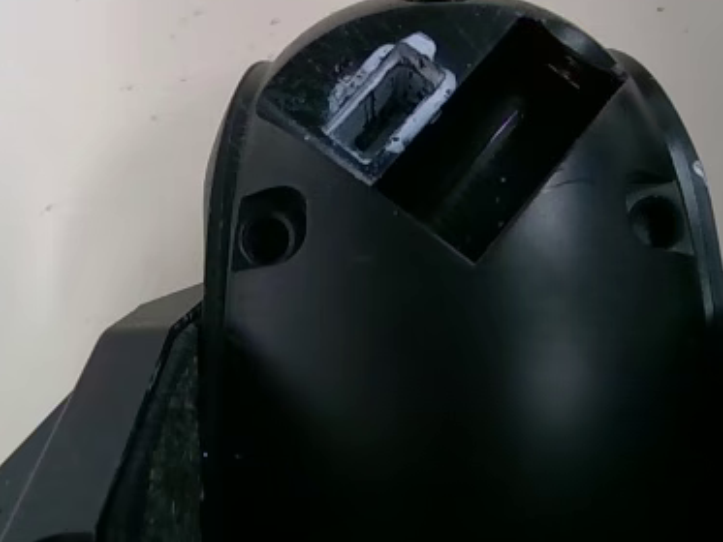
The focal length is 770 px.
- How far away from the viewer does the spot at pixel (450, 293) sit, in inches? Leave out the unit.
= 3.0
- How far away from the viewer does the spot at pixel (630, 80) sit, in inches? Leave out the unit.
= 3.5
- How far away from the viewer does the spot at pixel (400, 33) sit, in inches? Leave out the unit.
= 3.4
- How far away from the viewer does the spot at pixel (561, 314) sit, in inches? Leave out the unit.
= 3.0
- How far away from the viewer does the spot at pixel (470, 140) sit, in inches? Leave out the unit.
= 3.3
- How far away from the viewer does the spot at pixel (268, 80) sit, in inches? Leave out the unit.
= 3.4
